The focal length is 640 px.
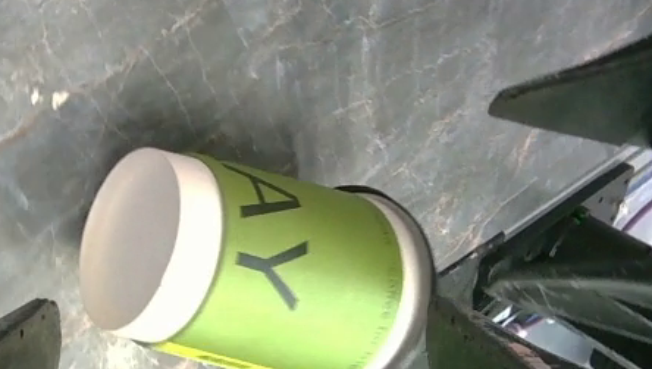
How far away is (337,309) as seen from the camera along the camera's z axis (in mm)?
208

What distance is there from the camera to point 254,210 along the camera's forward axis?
7.75 inches

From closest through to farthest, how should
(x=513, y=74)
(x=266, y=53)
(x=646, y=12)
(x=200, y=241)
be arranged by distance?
(x=200, y=241)
(x=266, y=53)
(x=513, y=74)
(x=646, y=12)

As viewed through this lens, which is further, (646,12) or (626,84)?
(646,12)

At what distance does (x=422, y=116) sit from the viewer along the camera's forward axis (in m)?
0.338

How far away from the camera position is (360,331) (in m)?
0.215

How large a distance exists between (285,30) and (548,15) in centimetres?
19.5

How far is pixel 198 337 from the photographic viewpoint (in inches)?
7.62

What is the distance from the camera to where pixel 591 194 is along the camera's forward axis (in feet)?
1.780

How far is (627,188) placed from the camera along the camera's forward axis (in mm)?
597

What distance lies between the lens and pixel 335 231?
0.700ft

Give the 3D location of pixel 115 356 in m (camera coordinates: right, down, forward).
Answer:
(-0.090, 0.074, 0.259)

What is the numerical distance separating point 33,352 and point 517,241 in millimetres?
421

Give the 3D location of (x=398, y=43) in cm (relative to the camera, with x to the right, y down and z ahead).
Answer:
(3.1, -6.3, 29.8)

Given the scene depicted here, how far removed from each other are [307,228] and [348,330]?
37 millimetres

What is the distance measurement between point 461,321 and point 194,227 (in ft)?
0.284

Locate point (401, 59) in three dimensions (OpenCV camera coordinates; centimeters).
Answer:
(3.4, -5.7, 30.5)

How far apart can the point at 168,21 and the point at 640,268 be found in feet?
0.573

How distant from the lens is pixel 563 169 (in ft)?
1.643

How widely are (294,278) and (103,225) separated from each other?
0.067m

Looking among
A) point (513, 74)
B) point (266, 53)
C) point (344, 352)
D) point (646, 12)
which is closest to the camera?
point (344, 352)

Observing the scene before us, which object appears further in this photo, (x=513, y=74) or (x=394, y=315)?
(x=513, y=74)

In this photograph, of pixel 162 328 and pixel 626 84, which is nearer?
pixel 162 328
